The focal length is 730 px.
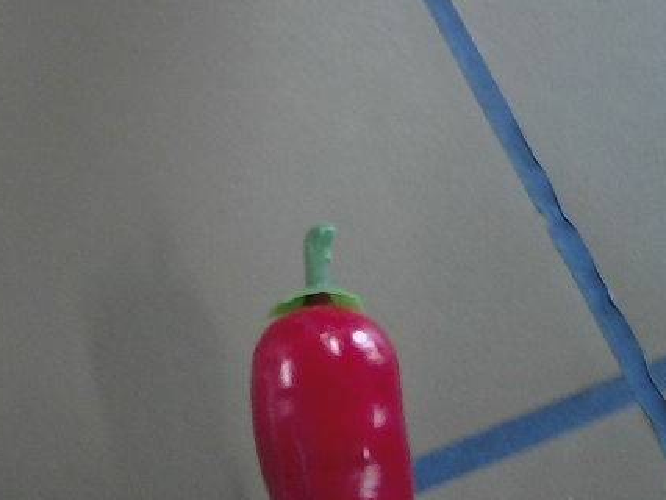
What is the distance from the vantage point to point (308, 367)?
0.15m

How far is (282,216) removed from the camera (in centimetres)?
25.3

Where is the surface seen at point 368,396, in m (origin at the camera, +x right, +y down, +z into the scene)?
(0.007, 0.031, 0.155)

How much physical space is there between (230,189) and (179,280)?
37mm

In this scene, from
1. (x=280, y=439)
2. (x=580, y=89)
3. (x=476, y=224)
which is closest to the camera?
(x=280, y=439)

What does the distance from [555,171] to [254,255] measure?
0.11 m

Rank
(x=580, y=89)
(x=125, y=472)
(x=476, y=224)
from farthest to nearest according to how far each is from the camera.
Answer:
(x=580, y=89) > (x=476, y=224) > (x=125, y=472)

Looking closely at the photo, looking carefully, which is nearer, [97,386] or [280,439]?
[280,439]

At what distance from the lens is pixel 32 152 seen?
252 mm

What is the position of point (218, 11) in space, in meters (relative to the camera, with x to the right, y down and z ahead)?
(-0.044, -0.091, 0.276)

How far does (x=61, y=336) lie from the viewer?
23.3cm

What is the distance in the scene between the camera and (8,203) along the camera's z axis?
245 millimetres

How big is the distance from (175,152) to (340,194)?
2.37 inches

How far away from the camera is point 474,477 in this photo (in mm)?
230

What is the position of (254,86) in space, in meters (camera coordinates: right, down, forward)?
(-0.029, -0.061, 0.268)

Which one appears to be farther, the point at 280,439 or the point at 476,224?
the point at 476,224

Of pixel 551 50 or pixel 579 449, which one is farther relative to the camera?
pixel 551 50

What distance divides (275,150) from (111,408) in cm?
10.4

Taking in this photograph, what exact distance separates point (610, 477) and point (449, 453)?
0.05 meters

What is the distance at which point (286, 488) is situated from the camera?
15.2cm

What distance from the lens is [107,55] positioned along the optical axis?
0.27 meters

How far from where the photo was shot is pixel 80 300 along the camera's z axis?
23.7 centimetres

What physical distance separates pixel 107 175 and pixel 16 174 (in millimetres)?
31
